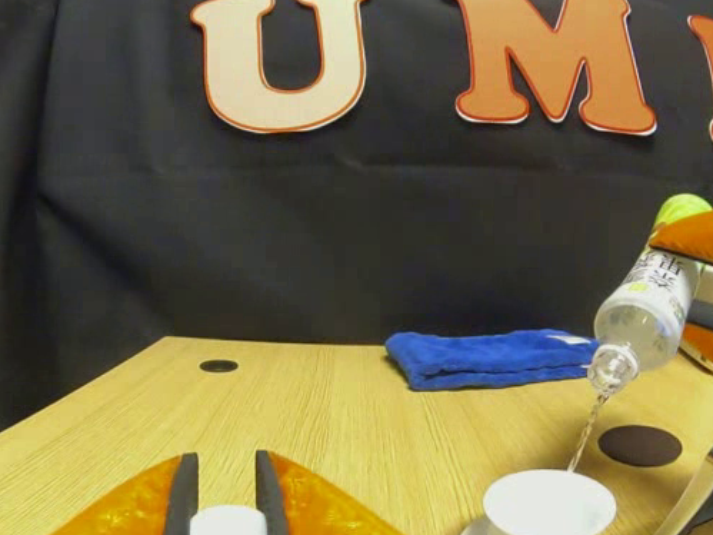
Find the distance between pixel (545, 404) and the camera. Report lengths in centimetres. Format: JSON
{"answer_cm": 55.6}
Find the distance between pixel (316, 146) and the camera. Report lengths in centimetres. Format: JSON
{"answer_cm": 75.1}
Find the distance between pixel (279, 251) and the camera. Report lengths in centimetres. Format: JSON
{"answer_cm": 77.9}
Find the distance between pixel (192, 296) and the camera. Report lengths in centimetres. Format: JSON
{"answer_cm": 80.2}
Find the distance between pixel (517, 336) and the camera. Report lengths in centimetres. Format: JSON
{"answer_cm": 74.1}
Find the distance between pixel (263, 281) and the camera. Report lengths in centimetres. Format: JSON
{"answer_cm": 78.8}
